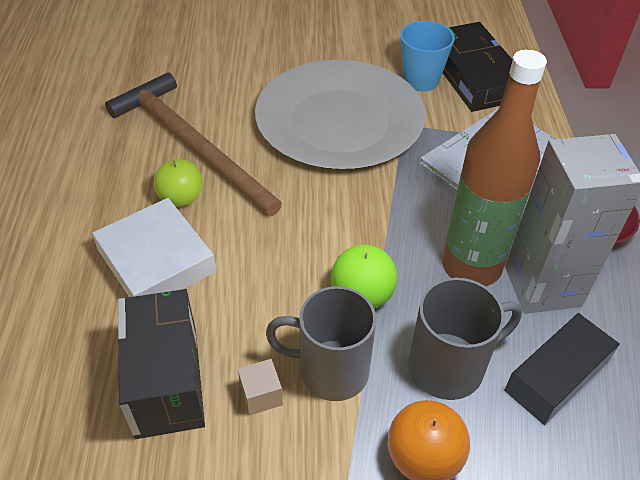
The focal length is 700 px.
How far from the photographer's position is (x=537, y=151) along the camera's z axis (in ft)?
2.34

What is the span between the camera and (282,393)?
75.3cm

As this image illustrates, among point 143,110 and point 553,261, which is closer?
point 553,261

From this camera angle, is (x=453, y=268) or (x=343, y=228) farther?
(x=343, y=228)

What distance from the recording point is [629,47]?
2.76 metres

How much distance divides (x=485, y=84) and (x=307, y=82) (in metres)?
0.27

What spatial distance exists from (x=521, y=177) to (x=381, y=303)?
0.21 meters

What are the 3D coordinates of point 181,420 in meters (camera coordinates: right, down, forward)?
(-0.140, 0.182, 0.705)

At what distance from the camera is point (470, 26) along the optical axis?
3.758 feet

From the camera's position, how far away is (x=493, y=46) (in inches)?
43.68

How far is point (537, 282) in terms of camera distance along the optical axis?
2.544ft

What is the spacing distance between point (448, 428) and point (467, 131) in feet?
1.66

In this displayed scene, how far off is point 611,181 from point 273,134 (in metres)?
0.49

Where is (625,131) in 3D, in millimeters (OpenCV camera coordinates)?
(1064, -378, 2431)

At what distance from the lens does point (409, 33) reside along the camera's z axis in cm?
107.9

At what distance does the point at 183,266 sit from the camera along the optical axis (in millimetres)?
821

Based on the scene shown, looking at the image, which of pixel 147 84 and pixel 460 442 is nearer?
pixel 460 442
